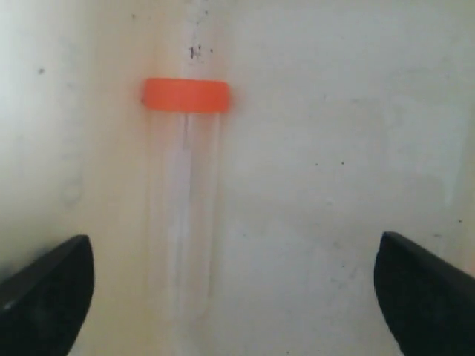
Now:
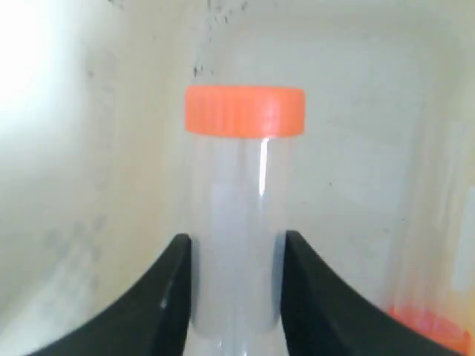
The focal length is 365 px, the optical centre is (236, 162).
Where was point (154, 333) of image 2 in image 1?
on the gripper
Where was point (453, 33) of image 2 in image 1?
out of view
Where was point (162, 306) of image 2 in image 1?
on the gripper
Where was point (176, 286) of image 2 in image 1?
on the gripper
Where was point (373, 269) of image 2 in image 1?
hidden
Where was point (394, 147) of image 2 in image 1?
[417, 125]
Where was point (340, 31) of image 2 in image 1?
out of view
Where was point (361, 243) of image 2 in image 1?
hidden
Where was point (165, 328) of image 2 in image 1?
on the gripper
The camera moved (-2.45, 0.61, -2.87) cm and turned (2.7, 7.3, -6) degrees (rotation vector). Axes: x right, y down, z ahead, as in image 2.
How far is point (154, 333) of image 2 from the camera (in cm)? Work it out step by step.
Same point in image 1: it moves with the camera, so can't triangulate
Estimated depth ≈ 6.5 cm
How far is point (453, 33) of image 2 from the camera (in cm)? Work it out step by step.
Same point in image 1: out of view, so can't triangulate
Estimated depth ≈ 16.5 cm
